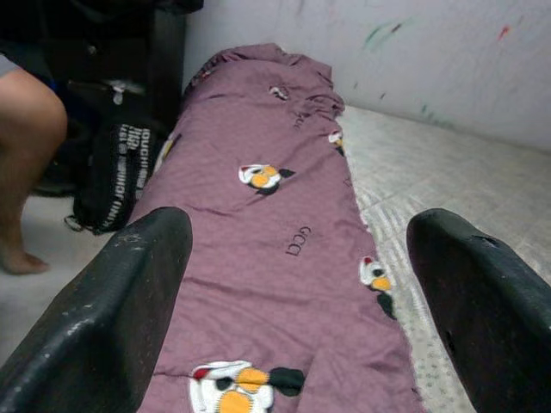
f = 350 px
how far away is the surface at (x=239, y=353) from the camera in this shot
(Unit: m)
0.438 m
distance camera the surface at (x=339, y=194)
(Unit: m)
0.789 m
Depth reading at the surface at (x=273, y=83)? (Unit: m)
1.144 m
Looking at this photo, is the surface at (x=366, y=192) farther from the camera than the surface at (x=352, y=338)? Reply YES or NO.
YES
Please tell me the depth of the surface at (x=176, y=145) as seen from the camera. (Unit: m)
0.845 m
From this vantage point, how far off is the surface at (x=219, y=147)? (Unit: m)
0.843 m
Give the 3D distance separating the surface at (x=219, y=147) and the surface at (x=239, y=353). (Unit: m)
0.529 m
What distance is there between the surface at (x=273, y=83) and the surface at (x=176, y=145)? (Unit: m)
0.455 m
